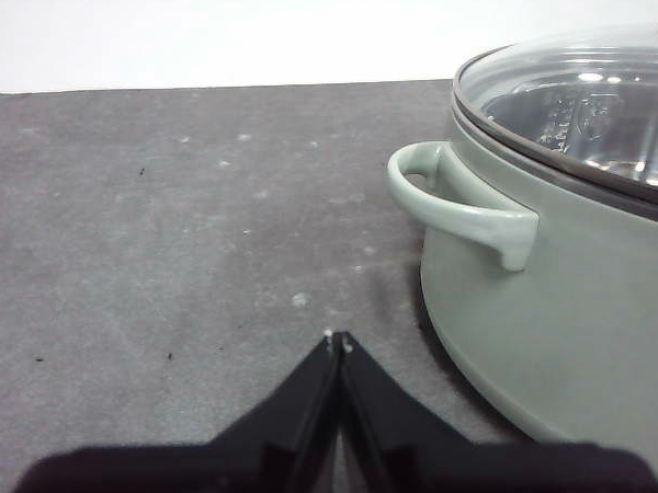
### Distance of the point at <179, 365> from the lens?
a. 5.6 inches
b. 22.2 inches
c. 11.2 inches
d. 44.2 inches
c

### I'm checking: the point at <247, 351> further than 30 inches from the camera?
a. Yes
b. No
b

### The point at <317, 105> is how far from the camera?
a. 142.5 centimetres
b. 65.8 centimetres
b

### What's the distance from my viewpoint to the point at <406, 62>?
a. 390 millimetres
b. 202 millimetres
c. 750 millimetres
c

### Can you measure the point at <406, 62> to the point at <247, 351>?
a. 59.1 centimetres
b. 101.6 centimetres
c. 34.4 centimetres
a

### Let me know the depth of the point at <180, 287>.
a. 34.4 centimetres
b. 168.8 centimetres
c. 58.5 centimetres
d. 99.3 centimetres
a

